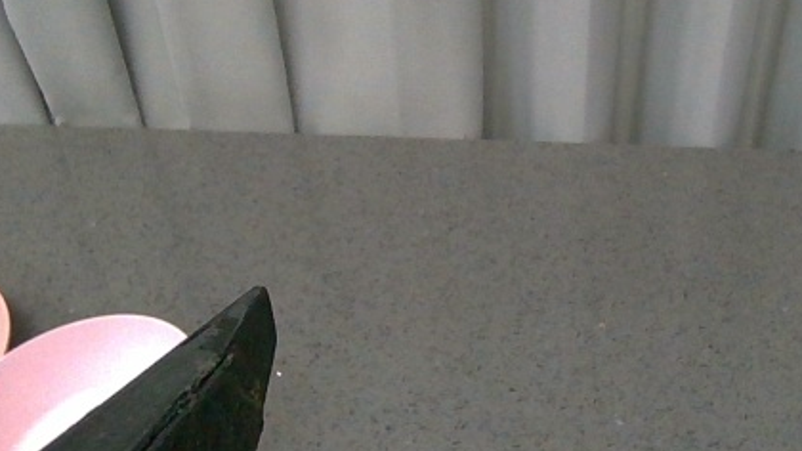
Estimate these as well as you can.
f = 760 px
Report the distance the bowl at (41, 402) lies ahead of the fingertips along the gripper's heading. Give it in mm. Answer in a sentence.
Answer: Projected onto the approach axis, the distance from the fingertips to the bowl at (41, 402) comes to 209 millimeters.
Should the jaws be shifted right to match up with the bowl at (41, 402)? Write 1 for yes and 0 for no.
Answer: 0
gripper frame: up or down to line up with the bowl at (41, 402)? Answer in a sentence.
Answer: For pointing at the bowl at (41, 402), the required vertical shift in gripper coordinates is down.
